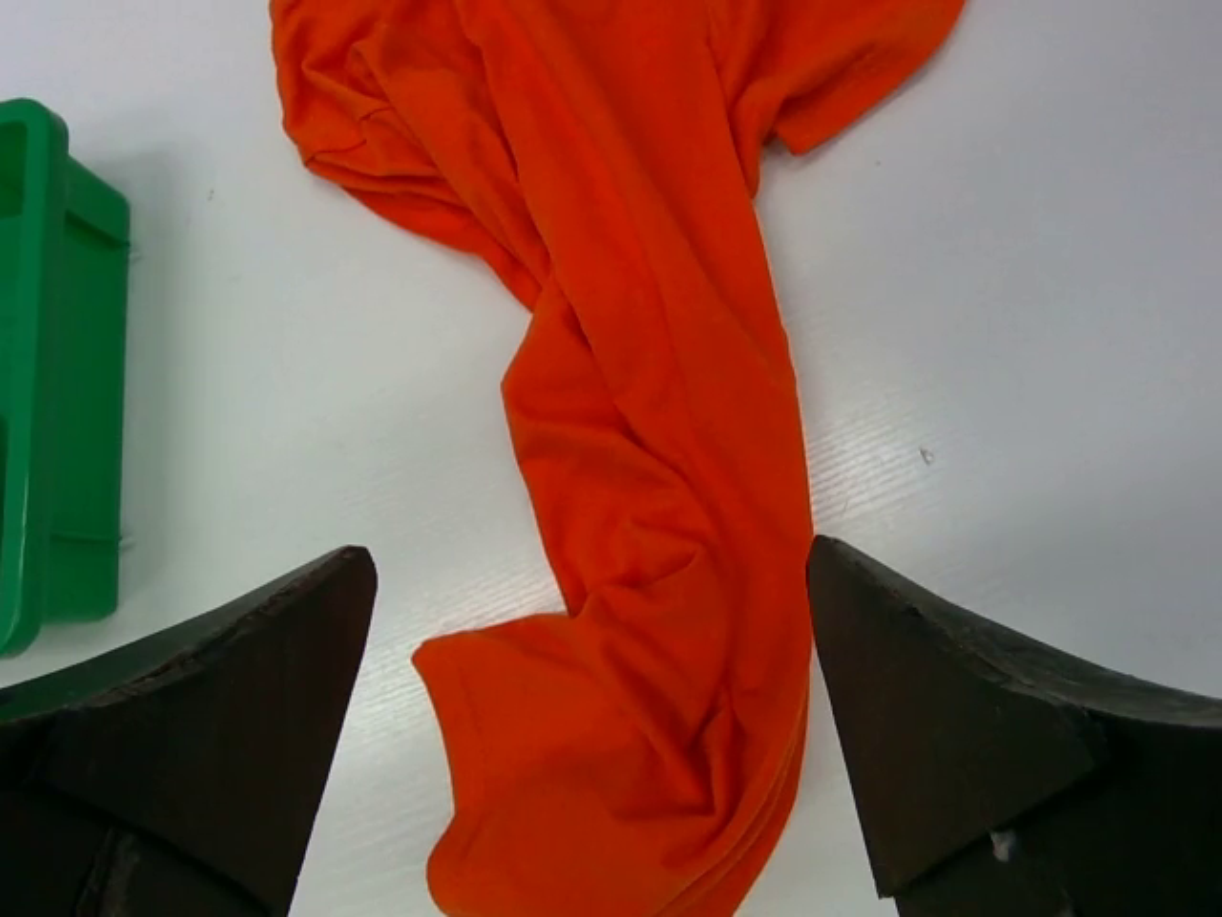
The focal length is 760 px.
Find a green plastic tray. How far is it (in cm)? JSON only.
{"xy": [62, 214], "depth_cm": 33.5}
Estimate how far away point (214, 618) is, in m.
0.105
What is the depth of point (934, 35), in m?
0.315
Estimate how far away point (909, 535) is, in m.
0.291
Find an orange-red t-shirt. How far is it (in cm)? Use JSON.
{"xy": [569, 142], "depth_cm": 31.2}
